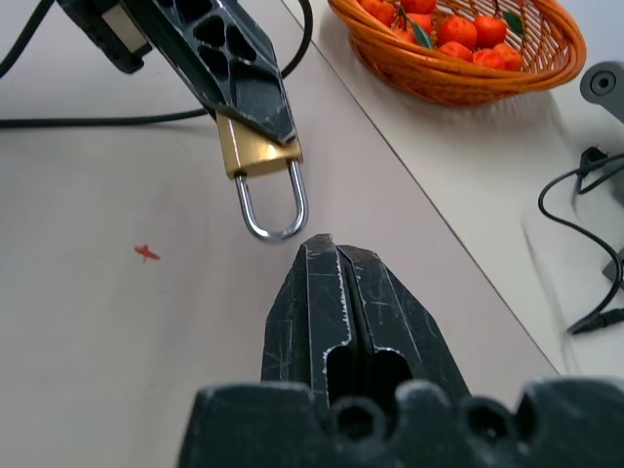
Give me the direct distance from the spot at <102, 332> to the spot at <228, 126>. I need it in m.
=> Around 0.14 m
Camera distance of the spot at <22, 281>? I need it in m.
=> Around 0.20 m
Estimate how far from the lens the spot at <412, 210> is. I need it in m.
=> Around 0.30 m
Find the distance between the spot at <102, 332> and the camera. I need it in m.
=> Around 0.19 m
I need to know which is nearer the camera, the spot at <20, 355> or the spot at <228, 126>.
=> The spot at <228, 126>
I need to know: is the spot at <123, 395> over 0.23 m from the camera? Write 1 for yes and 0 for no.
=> 0
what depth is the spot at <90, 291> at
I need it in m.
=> Around 0.20 m
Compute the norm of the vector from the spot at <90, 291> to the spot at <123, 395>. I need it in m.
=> Around 0.06 m
